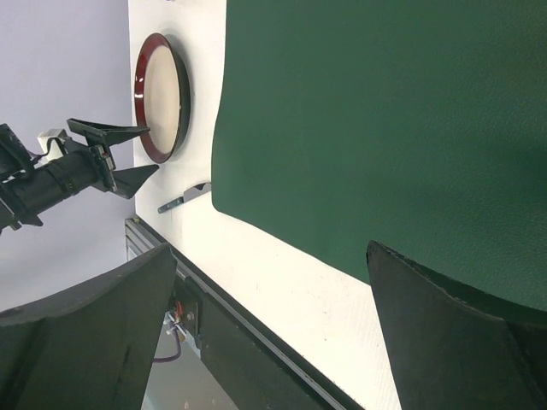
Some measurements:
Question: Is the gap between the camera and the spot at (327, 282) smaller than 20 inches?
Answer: yes

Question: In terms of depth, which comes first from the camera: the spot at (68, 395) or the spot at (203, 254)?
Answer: the spot at (68, 395)

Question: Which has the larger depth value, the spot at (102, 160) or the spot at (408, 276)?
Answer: the spot at (102, 160)

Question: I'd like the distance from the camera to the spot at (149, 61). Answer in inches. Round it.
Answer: 23 inches

